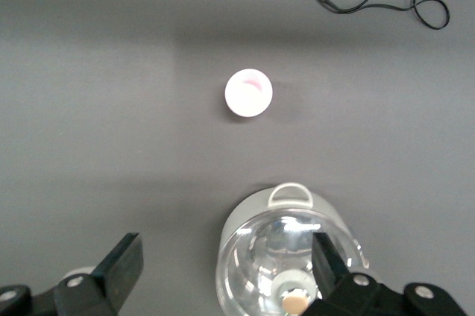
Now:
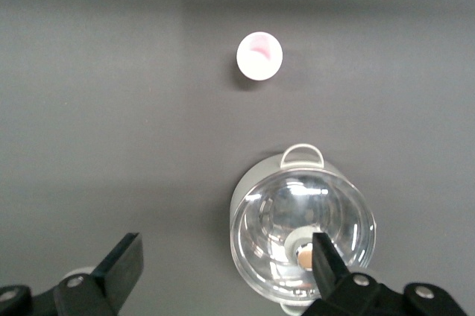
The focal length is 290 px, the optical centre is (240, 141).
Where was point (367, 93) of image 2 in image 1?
[361, 126]
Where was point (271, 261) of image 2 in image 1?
[260, 296]
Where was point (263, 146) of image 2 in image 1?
[255, 178]
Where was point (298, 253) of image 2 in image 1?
[283, 297]
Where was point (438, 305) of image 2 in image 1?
on the gripper
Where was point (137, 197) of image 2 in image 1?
[129, 225]
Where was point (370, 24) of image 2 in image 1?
[365, 57]
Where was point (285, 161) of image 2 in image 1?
[273, 199]
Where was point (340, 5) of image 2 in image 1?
[333, 37]
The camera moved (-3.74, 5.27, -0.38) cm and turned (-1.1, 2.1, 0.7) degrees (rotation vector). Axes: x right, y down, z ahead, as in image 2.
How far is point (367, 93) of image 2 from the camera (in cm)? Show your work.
In image 1: (361, 126)
Lens distortion: small
Without the rotation = (361, 126) rotated by (1.1, -2.1, -0.7) degrees = (349, 119)
Shift in y = 119 - 93 = 26 px
Pixels from centre = 119 - 141 = -22 px
Depth = (focal length * move down - pixels from centre * move ahead) / shift = (290 * 5.27 - (-22) * (-0.38)) / 26 = (1528.3 - 8.36) / 26 = 1519.94 / 26 = 58.5 cm
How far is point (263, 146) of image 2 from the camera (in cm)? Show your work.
In image 1: (255, 178)
Lens distortion: small
Without the rotation = (255, 178) rotated by (1.1, -2.1, -0.7) degrees = (245, 172)
Shift in y = 172 - 146 = 26 px
Pixels from centre = 172 - 141 = 31 px
Depth = (focal length * move down - pixels from centre * move ahead) / shift = (290 * 5.27 - 31 * (-0.38)) / 26 = (1528.3 - (-11.78)) / 26 = 1540.08 / 26 = 59.2 cm
